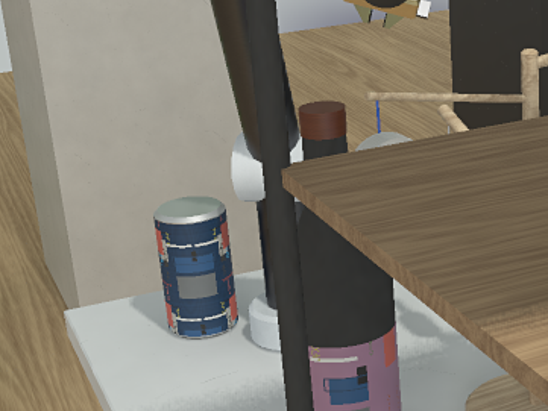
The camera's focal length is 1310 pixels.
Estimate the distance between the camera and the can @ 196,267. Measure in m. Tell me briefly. 1.21 meters or so.
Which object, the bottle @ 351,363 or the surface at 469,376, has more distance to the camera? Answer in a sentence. The surface at 469,376 is further.
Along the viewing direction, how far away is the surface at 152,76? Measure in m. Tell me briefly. Somewhere near 2.62 meters.
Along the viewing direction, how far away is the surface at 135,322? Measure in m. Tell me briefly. 1.29 meters from the camera.
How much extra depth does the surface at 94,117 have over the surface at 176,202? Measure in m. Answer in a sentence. My estimate is 1.37 meters.
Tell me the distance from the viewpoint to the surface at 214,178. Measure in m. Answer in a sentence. That's 2.72 meters.
